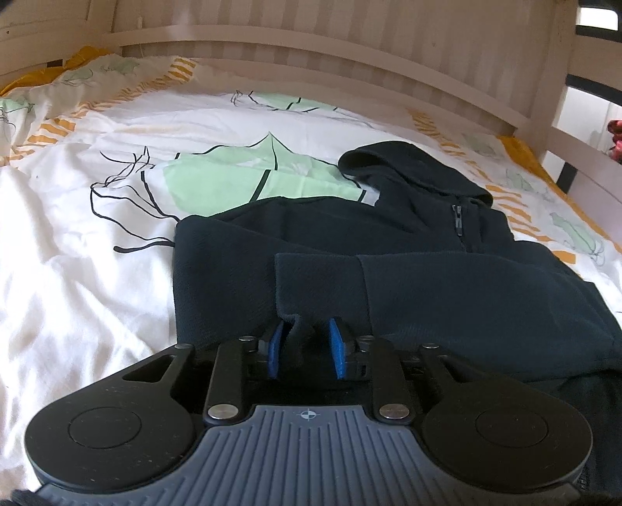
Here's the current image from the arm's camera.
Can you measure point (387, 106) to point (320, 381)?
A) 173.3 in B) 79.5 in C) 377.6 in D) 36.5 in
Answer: D
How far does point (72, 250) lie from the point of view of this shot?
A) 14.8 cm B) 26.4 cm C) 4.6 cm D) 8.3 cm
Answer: A
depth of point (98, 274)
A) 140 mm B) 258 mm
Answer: A
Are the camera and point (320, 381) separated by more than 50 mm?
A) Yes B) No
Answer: A
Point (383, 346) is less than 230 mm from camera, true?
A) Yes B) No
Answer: A
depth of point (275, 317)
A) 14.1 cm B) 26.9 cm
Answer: A
